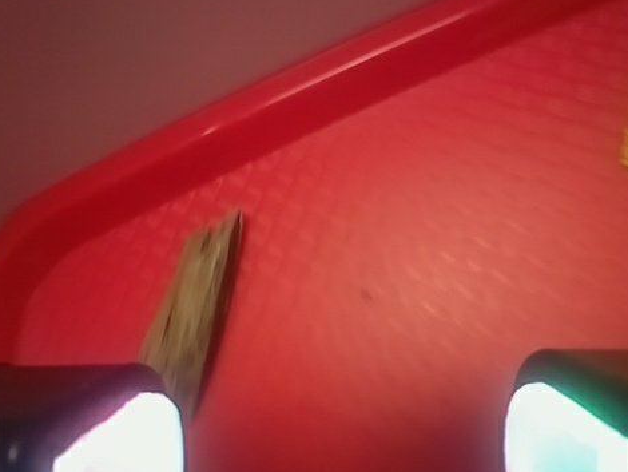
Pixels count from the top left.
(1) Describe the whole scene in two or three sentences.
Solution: A red tray with a textured surface and a raised rim fills most of the view. A long, jagged, brownish piece that looks like wood lies on the left, and a bit of something yellow shows at the right edge. Two dark gripper fingers with bright, glowing patches reach in from the bottom corners.
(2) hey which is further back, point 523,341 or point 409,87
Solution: Point 409,87
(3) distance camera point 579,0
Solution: About 15.9 centimetres
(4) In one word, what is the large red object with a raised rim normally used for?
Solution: Carrying
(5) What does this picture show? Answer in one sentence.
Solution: It shows a gripper's view of a red tray with a narrow, brownish, splintered-looking piece lying on it.
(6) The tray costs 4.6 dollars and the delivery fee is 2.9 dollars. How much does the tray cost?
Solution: 4.6 dollars
